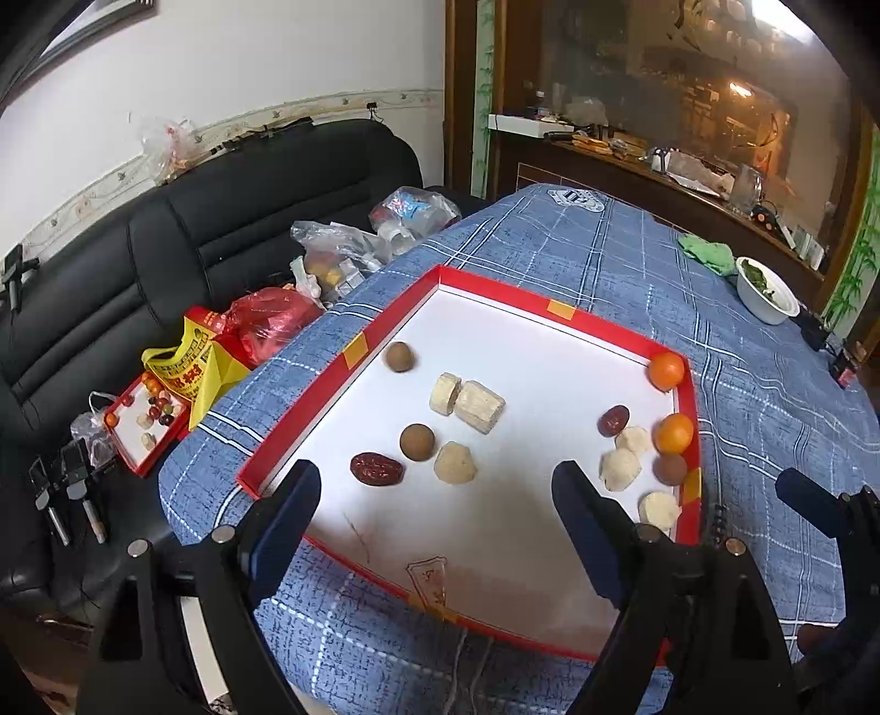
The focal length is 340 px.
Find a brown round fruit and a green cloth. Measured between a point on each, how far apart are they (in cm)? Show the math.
Brown round fruit: at (417, 440), depth ≈ 18.6 cm
Green cloth: at (716, 257), depth ≈ 44.9 cm
Gap across the image ≈ 59.7 cm
Depth gap = 44.9 - 18.6 = 26.3 cm
Straight-line distance = √(gap across the image² + depth gap²) = √(59.7² + 26.3²) = 65.2 cm
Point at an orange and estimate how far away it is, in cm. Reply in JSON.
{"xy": [674, 433], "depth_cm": 19.2}
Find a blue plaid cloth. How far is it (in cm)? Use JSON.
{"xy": [319, 639], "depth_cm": 11.8}
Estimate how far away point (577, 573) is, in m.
0.151
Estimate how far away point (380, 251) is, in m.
0.821
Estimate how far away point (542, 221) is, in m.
0.468
